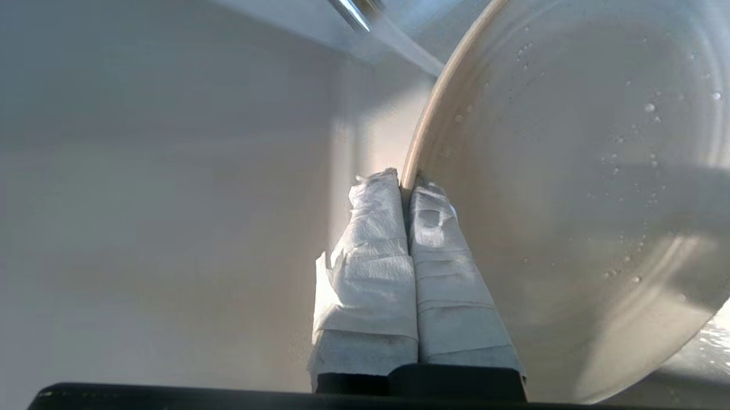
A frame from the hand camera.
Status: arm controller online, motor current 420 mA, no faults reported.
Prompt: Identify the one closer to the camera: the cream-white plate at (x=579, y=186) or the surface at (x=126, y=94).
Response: the cream-white plate at (x=579, y=186)

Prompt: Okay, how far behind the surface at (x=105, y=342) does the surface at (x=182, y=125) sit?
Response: about 7 cm

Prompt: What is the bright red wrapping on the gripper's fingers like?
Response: The wrapping on the fingers is white, not red.

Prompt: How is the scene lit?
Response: Bright light with strong shadows

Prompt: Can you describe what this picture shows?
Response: A gripper with white-wrapped fingers holds the rim of a round, wet dish in a sink while water runs nearby.

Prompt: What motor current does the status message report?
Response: 420 mA

